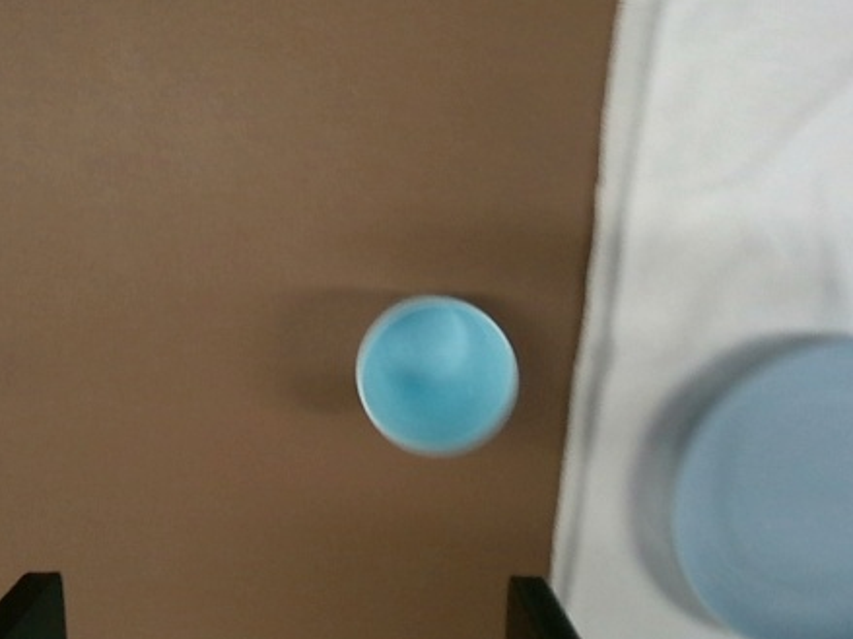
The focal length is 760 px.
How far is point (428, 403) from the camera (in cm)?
42.1
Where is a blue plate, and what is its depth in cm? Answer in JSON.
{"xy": [813, 492], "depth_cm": 44.9}
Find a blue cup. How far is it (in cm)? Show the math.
Pixel: (436, 373)
Edge pixels: (356, 375), (517, 375)
Size in pixels = 517 − 356 = 161 px
Physical size ≈ 8.5 cm
Depth = focal length × physical size / size in pixels = 760 × 8.5 / 161 = 40.1 cm
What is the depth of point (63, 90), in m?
0.425
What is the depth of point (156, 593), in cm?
47.9
